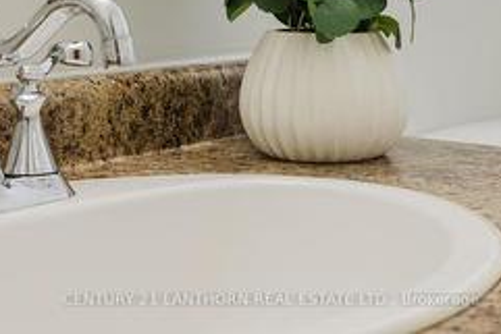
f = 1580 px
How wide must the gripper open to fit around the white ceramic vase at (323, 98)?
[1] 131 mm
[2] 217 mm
1

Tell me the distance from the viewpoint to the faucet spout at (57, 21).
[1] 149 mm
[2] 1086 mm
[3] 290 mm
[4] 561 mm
2

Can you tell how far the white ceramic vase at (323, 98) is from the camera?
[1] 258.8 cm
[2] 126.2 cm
2

